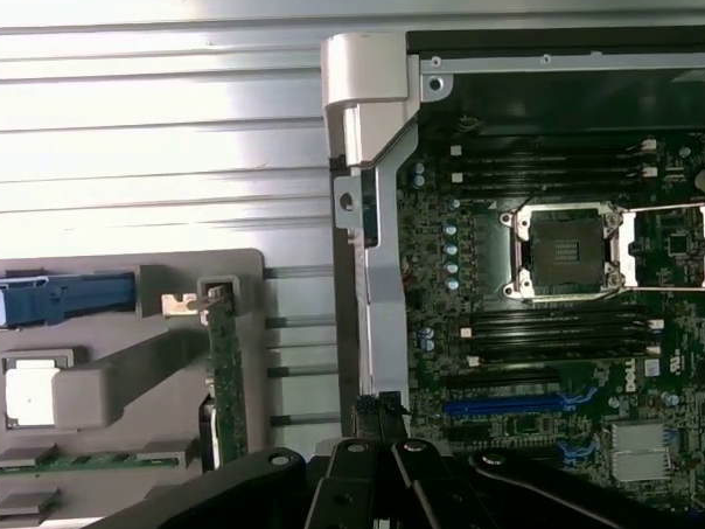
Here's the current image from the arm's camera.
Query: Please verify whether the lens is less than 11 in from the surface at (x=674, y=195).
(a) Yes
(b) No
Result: (b)
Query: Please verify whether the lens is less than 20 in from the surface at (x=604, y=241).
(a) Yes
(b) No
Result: (a)
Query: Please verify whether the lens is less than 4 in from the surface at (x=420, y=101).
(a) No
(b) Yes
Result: (a)
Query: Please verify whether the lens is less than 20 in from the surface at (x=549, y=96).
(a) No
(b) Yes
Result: (b)
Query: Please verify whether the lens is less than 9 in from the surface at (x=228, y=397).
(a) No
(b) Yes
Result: (a)
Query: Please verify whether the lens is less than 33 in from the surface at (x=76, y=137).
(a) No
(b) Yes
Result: (b)
